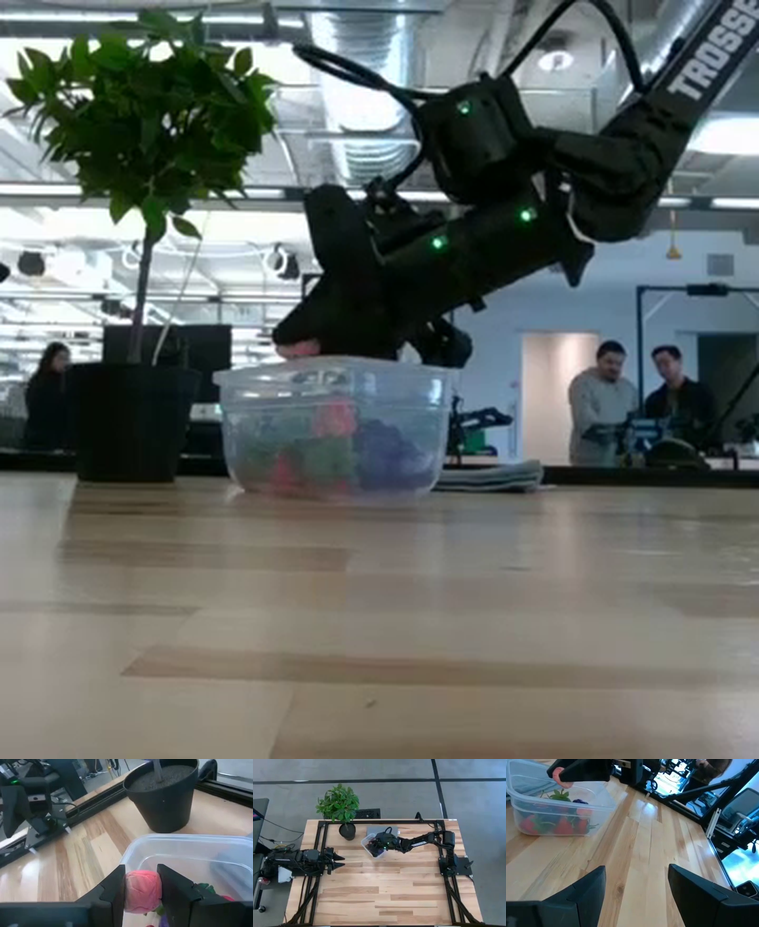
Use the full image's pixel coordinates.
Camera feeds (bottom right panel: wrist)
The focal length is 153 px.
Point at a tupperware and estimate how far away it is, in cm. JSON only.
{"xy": [555, 810], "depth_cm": 22.7}
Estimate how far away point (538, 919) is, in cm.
3.7
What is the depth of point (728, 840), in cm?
76.6
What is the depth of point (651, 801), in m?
0.68
